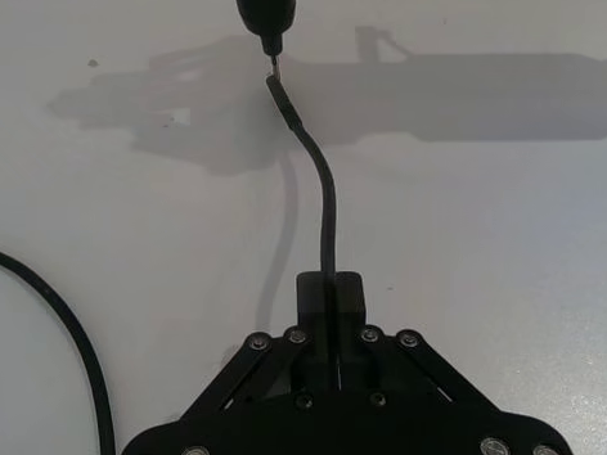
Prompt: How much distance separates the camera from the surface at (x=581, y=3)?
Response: 32.6 cm.

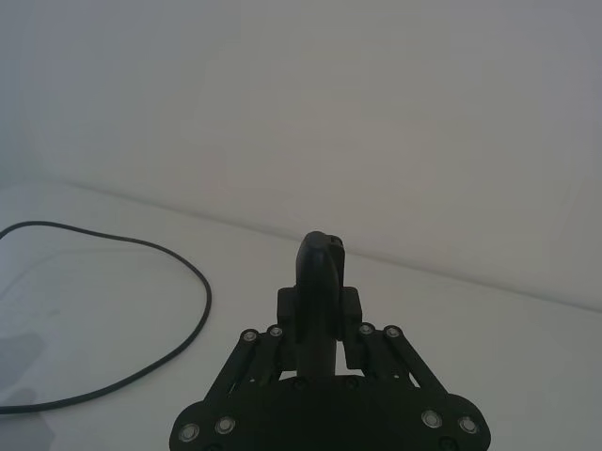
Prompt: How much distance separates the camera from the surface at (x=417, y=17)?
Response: 33.0 cm.

